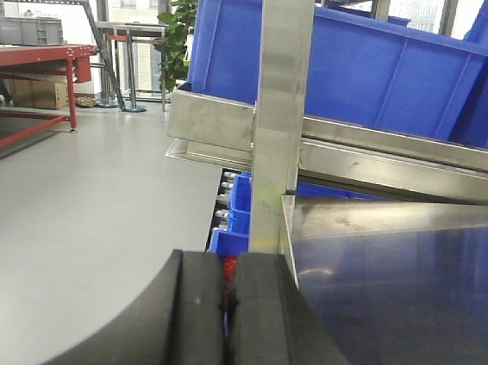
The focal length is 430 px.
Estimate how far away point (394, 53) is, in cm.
64.7
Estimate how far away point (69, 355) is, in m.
0.07
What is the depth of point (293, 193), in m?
0.59
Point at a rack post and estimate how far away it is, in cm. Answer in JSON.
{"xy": [281, 130], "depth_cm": 57.1}
